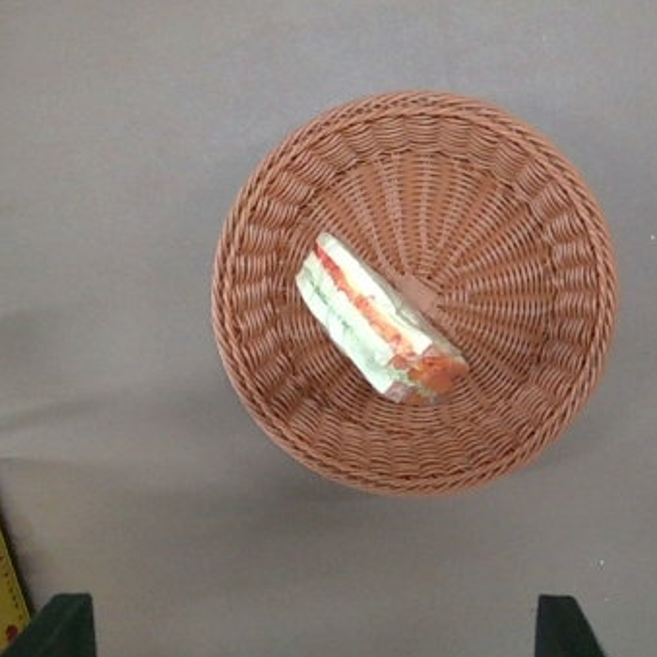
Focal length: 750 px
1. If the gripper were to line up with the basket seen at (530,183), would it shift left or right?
right
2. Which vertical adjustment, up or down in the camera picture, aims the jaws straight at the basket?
up
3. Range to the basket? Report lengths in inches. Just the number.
21.5
